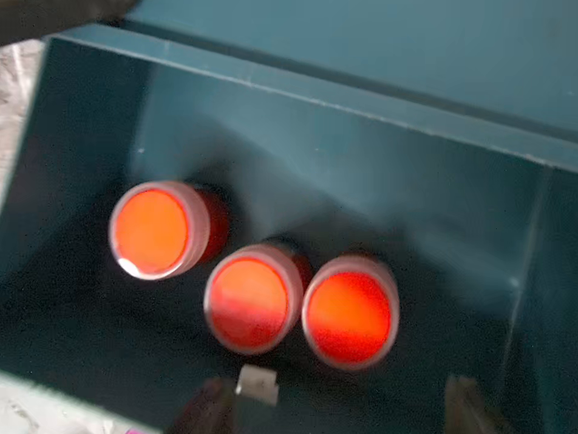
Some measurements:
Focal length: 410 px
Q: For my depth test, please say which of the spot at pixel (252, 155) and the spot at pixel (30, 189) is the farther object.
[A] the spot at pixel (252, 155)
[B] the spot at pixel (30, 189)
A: [A] the spot at pixel (252, 155)
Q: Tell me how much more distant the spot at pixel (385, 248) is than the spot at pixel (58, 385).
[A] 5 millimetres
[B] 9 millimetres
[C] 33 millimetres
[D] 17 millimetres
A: [C] 33 millimetres
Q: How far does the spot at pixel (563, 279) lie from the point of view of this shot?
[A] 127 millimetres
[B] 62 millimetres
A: [A] 127 millimetres
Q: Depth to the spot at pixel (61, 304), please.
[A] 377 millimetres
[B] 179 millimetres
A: [B] 179 millimetres
